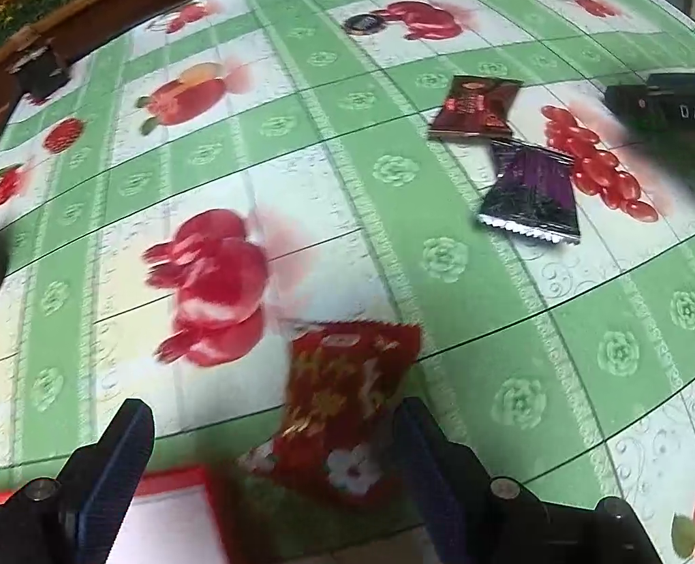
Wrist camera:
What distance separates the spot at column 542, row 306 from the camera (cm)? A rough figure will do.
about 16 cm

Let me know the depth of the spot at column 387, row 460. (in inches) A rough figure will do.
about 5 in

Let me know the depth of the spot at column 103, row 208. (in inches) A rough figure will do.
about 9 in

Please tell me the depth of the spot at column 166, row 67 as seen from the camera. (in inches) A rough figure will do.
about 13 in

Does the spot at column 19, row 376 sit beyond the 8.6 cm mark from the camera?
yes

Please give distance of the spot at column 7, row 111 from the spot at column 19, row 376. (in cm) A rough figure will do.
about 41 cm

